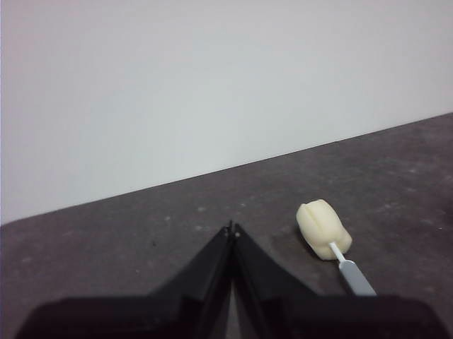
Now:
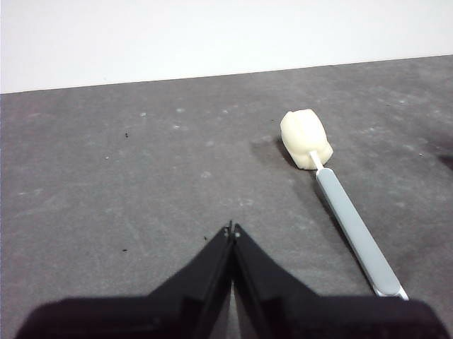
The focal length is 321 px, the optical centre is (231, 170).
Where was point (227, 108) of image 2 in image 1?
[244, 201]
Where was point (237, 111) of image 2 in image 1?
[254, 202]
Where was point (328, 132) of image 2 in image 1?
[344, 215]
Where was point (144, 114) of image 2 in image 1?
[168, 218]
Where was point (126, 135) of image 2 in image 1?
[153, 243]
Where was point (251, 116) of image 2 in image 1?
[268, 206]
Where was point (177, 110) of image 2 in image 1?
[198, 209]
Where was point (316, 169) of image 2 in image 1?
[338, 261]
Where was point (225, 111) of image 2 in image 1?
[242, 204]
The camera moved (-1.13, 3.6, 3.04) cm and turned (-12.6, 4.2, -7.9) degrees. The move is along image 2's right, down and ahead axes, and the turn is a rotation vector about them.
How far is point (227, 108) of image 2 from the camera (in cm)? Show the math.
In image 1: (244, 201)
Lens distortion: small
Corrected for the turn = (244, 201) rotated by (12.6, -4.2, 7.9) degrees = (221, 130)
Shift in y = 130 − 108 = 22 px
Pixels from centre = 130 − 170 = -40 px
Depth = (focal length × move down − pixels from centre × move ahead) ÷ shift = (321 × 3.6 − (-40) × 3.04) ÷ 22 = (1155.6 − (-121.6)) ÷ 22 = 1277.2 ÷ 22 = 58.1 cm
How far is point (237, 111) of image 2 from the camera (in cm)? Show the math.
In image 1: (254, 202)
Lens distortion: small
Corrected for the turn = (254, 202) rotated by (12.6, -4.2, 7.9) degrees = (231, 133)
Shift in y = 133 − 111 = 22 px
Pixels from centre = 133 − 170 = -37 px
Depth = (focal length × move down − pixels from centre × move ahead) ÷ shift = (321 × 3.6 − (-37) × 3.04) ÷ 22 = (1155.6 − (-112.48)) ÷ 22 = 1268.08 ÷ 22 = 57.6 cm
